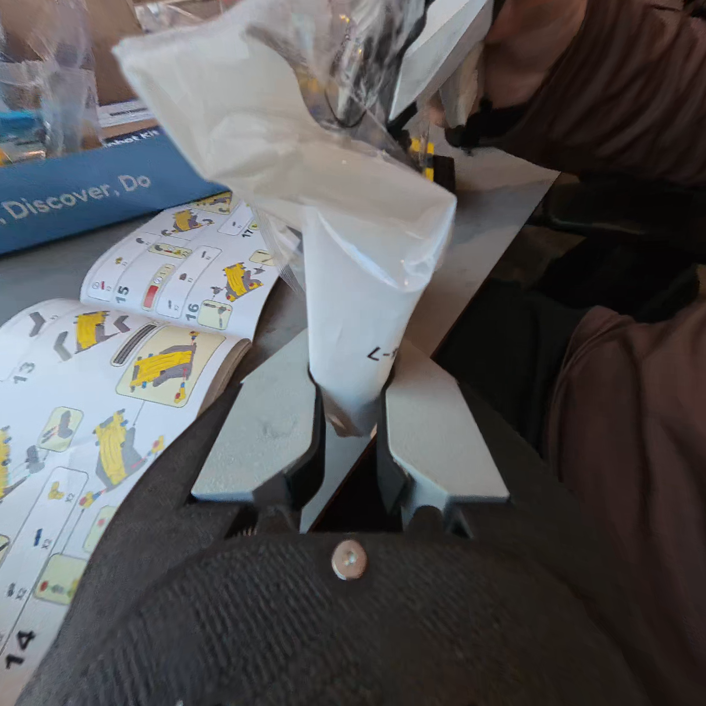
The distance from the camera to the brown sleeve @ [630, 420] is 21.4 cm.
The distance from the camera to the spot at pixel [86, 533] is 13.4 cm.
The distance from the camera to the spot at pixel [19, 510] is 13.7 cm.
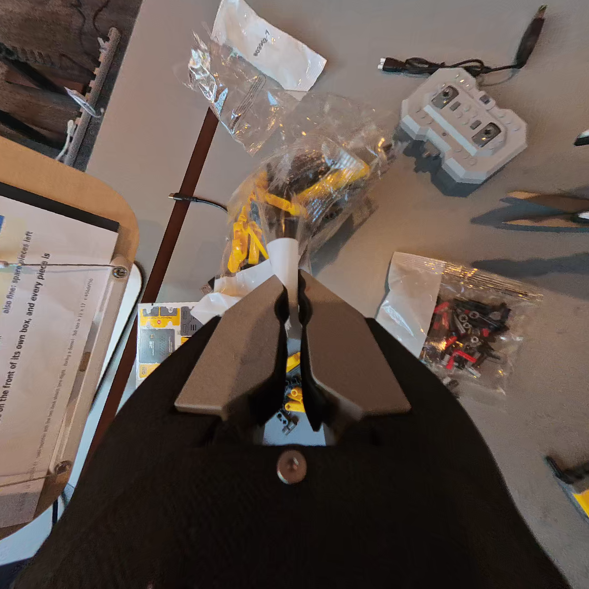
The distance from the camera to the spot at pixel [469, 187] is 23.9 cm.
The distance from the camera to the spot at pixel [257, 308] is 10.0 cm.
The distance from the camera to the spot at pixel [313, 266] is 26.9 cm.
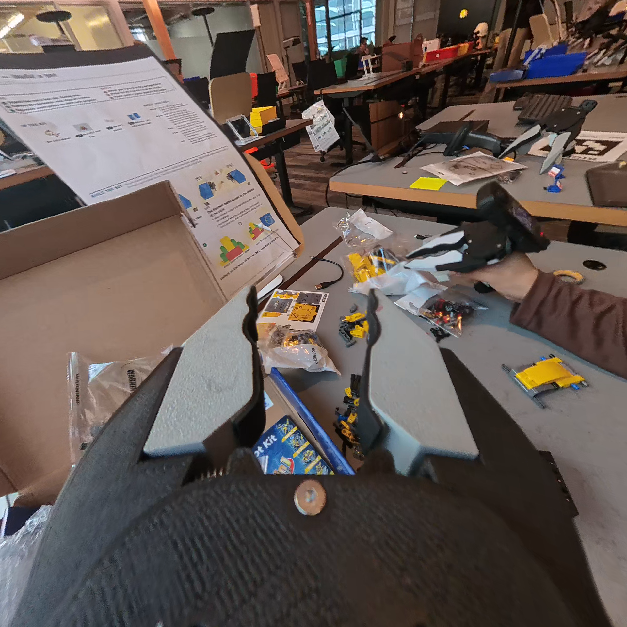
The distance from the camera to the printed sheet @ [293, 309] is 54.8 cm.
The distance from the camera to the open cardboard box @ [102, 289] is 33.2 cm.
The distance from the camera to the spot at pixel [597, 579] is 23.2 cm.
